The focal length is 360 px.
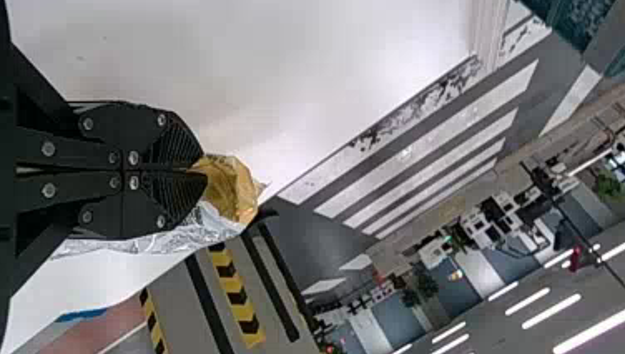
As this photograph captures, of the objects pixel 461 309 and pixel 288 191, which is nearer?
pixel 288 191

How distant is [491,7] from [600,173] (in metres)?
13.284

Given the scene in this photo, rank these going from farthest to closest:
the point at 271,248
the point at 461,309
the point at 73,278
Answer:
the point at 461,309, the point at 271,248, the point at 73,278

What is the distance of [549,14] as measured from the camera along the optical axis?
1.335 ft

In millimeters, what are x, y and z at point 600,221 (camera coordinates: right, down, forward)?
(8535, 1328, 10492)

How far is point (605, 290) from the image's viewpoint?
6219 millimetres

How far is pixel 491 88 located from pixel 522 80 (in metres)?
0.447

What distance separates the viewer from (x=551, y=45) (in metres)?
2.732

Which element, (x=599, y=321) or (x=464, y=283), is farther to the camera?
(x=464, y=283)

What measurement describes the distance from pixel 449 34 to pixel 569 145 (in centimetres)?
787.8

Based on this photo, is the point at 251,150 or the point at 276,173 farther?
the point at 276,173

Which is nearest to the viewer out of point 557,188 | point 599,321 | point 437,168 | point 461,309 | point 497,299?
point 437,168

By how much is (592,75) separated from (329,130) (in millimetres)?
5005

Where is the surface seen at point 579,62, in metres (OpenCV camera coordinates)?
(2.611, -1.125, 3.434)

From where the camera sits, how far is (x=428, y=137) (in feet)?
10.104

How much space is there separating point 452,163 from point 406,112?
85.57 inches

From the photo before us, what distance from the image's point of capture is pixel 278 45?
34.0cm

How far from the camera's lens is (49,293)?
1.691 ft

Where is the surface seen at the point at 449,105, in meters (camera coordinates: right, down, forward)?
(1.054, -0.551, 2.741)

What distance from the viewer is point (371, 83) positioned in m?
0.471

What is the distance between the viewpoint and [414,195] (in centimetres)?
474.5

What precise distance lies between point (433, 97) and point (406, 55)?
2160mm

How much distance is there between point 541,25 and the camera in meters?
2.361
